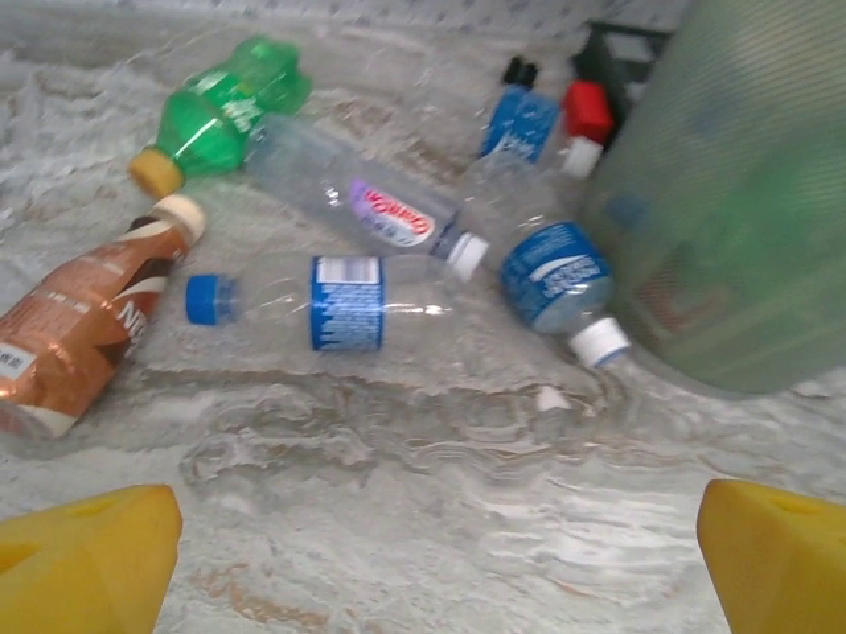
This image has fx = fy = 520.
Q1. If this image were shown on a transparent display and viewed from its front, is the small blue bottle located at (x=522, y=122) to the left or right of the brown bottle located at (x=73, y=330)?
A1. Right

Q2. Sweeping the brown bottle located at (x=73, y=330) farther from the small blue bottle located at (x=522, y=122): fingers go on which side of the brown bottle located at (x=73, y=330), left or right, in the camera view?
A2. Right

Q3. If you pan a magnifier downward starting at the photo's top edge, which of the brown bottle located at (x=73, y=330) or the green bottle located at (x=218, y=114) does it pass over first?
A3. The green bottle

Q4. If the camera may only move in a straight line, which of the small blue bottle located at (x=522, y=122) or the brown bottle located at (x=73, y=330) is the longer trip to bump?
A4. The small blue bottle

